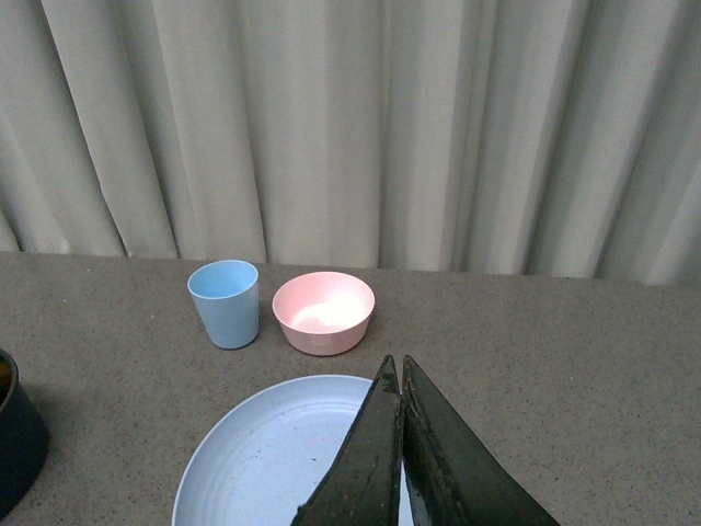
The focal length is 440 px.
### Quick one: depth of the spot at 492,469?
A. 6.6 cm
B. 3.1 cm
A. 6.6 cm

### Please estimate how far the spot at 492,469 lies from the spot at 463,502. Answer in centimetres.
0.8 cm

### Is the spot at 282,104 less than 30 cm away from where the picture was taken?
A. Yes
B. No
B. No

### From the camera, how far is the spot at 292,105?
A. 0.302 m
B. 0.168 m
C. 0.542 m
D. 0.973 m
C. 0.542 m

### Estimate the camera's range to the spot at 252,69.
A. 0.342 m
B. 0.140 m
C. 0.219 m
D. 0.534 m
D. 0.534 m

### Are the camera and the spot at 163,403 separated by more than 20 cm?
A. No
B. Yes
B. Yes

